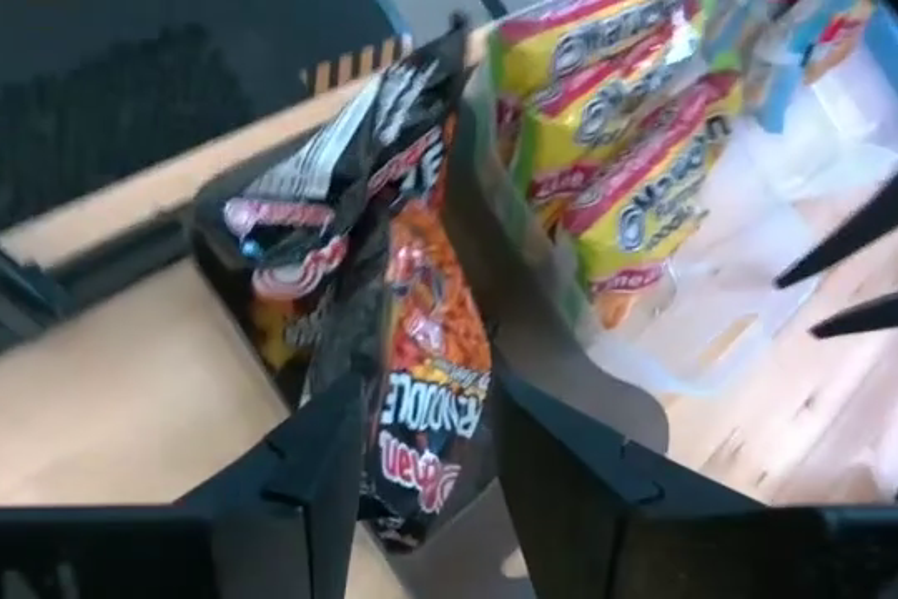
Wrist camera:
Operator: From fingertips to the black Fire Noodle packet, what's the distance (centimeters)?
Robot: 8.8
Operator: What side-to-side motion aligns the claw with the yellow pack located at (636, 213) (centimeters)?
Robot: 11.0 right
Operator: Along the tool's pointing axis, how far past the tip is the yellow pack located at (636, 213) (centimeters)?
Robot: 15.2
